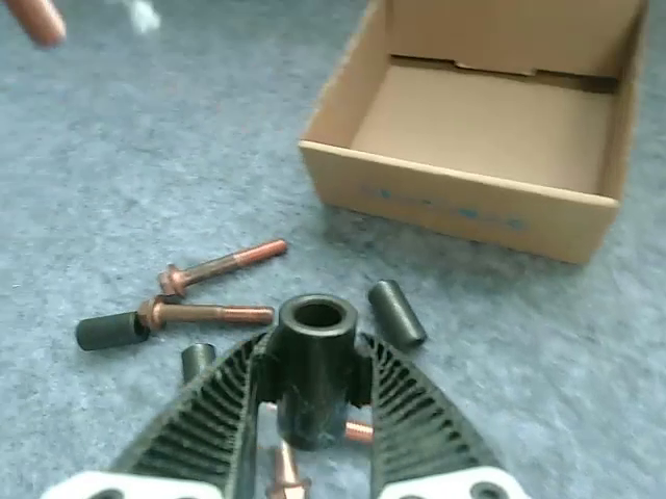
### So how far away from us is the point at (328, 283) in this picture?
Roughly 26.0 centimeters

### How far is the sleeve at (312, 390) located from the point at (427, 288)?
Roughly 14.6 centimeters

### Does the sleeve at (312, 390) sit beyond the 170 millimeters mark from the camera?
No

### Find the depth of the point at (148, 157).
Roughly 34.0 centimeters

